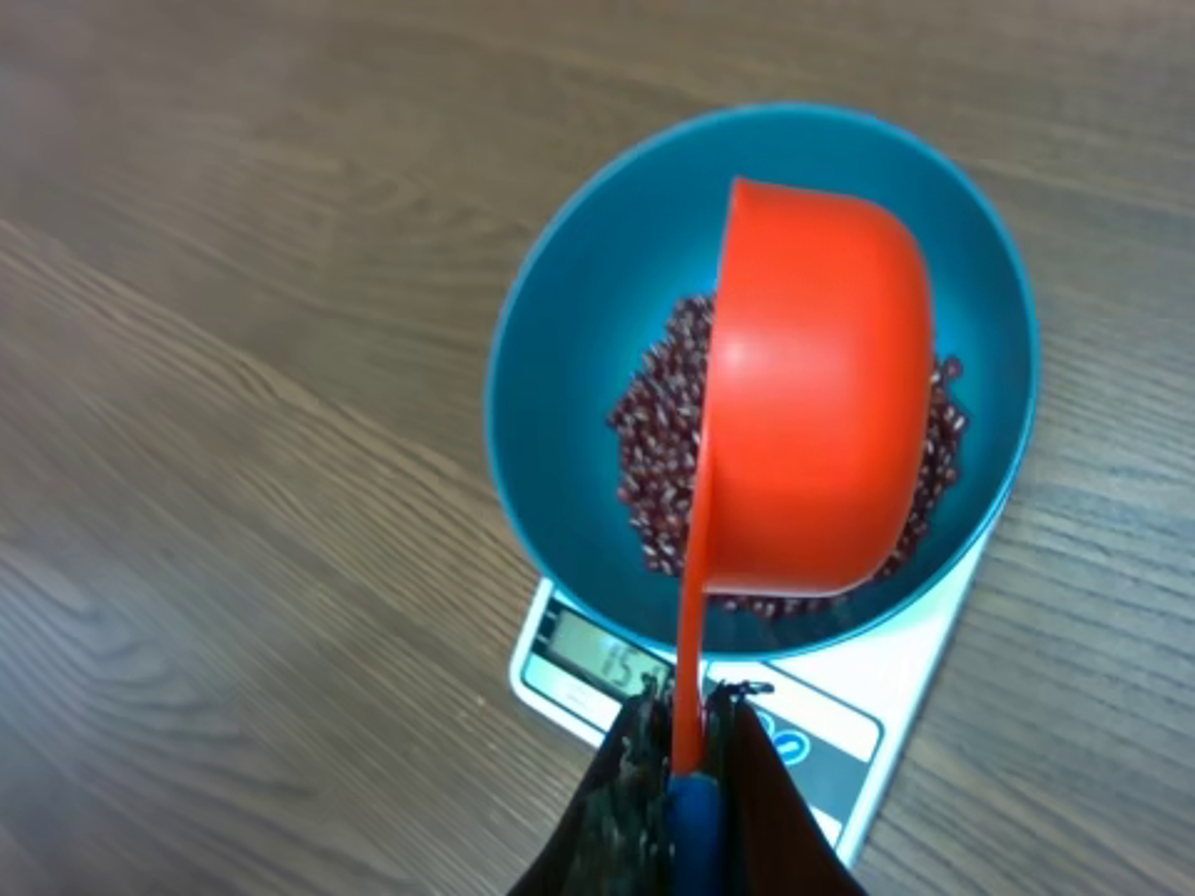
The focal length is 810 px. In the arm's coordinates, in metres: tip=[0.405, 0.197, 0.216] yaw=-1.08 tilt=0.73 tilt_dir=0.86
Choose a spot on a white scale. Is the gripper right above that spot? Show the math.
White scale: at (842, 705)
Where the gripper would land: (888, 676)
Error right in the image ≈ -0.017 m
Error up in the image ≈ -0.010 m
Image right, in the arm's axes = (cos(yaw), sin(yaw)) = (cos(-1.08), sin(-1.08)) = (0.471, -0.882)
Image up, in the arm's axes = (-sin(yaw), cos(yaw)) = (0.882, 0.471)
Move = error right · image right + error up · image up = -0.017 · (0.471, -0.882) + (-0.010) · (0.882, 0.471) = (-0.017, 0.010) m
New position = tip + move = (0.405, 0.197) + (-0.017, 0.010) = (0.388, 0.207) m
Length of the move = √((-0.017)² + 0.010²) = 0.01972 m
Lined up (within 0.02 m)? 0.01972 < 0.02, so yes
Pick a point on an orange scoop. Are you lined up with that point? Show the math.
Orange scoop: at (820, 362)
Where the gripper would land: (888, 676)
Error right in the image ≈ 0.016 m (as if seen from straight overhead; perspective puts the point's pixel left of the landing spot)
Error up in the image ≈ 0.041 m
Image right, in the arm's axes = (cos(yaw), sin(yaw)) = (cos(-1.08), sin(-1.08)) = (0.471, -0.882)
Image up, in the arm's axes = (-sin(yaw), cos(yaw)) = (0.882, 0.471)
Move = error right · image right + error up · image up = 0.016 · (0.471, -0.882) + 0.041 · (0.882, 0.471) = (0.044, 0.005) m
New position = tip + move = (0.405, 0.197) + (0.044, 0.005) = (0.449, 0.202) m
Length of the move = √(0.044² + 0.005²) = 0.044 m
Lined up (within 0.02 m)? 0.044 ≥ 0.02, so no
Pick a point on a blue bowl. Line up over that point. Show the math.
Blue bowl: at (626, 250)
Where the gripper would land: (888, 676)
Error right in the image ≈ -0.080 m
Error up in the image ≈ 0.146 m
Image right, in the arm's axes = (cos(yaw), sin(yaw)) = (cos(-1.08), sin(-1.08)) = (0.471, -0.882)
Image up, in the arm's axes = (-sin(yaw), cos(yaw)) = (0.882, 0.471)
Move = error right · image right + error up · image up = -0.080 · (0.471, -0.882) + 0.146 · (0.882, 0.471) = (0.091, 0.139) m
New position = tip + move = (0.405, 0.197) + (0.091, 0.139) = (0.496, 0.336) m
Length of the move = √(0.091² + 0.139²) = 0.166 m
Already lined up (within 0.02 m)? 0.166 ≥ 0.02, so no
